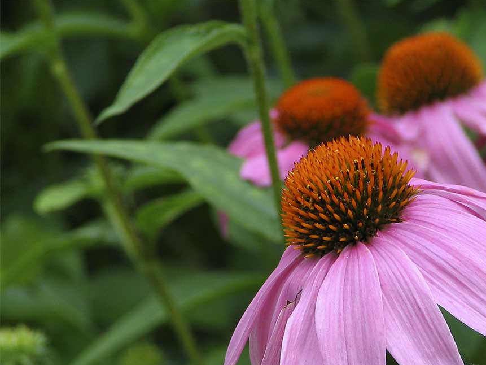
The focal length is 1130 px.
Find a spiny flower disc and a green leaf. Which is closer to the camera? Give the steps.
Spiny flower disc: pixel (344, 194), depth ≈ 27.6 cm
Green leaf: pixel (200, 175), depth ≈ 35.1 cm
Depths: 27.6 < 35.1
Closer: spiny flower disc
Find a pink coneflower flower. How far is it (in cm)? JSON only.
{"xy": [382, 291], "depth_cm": 24.6}
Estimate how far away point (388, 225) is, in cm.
26.9
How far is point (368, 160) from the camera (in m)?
0.281
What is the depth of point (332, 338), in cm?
23.9
